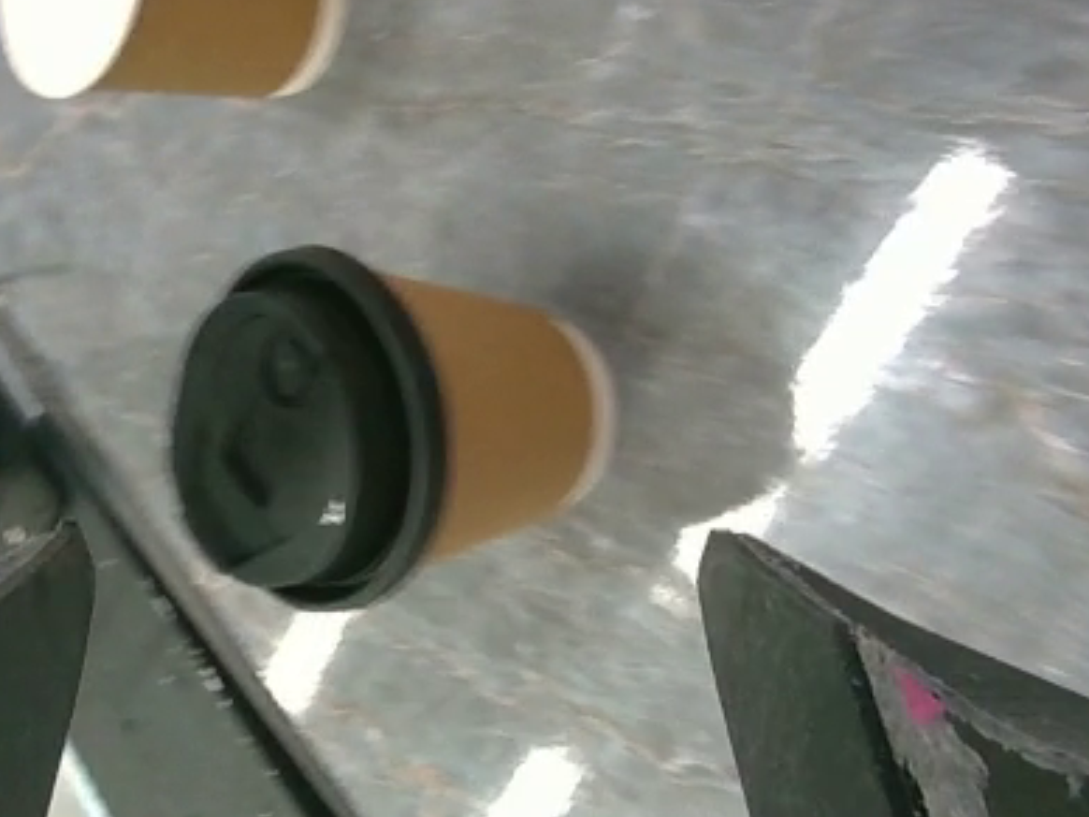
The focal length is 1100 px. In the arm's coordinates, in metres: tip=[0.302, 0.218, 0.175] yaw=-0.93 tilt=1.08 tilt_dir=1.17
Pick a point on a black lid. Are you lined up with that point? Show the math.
Black lid: pixel (310, 419)
Where the gripper would land, going straight down: (858, 486)
Error right in the image ≈ -0.083 m
Error up in the image ≈ 0.018 m
Image right, in the arm's axes = (cos(yaw), sin(yaw)) = (cos(-0.93), sin(-0.93)) = (0.598, -0.802)
Image up, in the arm's axes = (-sin(yaw), cos(yaw)) = (0.802, 0.598)
Move = error right · image right + error up · image up = -0.083 · (0.598, -0.802) + 0.018 · (0.802, 0.598) = (-0.035, 0.077) m
Goal = tip + move = (0.302, 0.218) + (-0.035, 0.077) = (0.267, 0.295) m
Length of the move = √((-0.035)² + 0.077²) = 0.085 m
Lined up (within 0.02 m)? 0.085 ≥ 0.02, so no
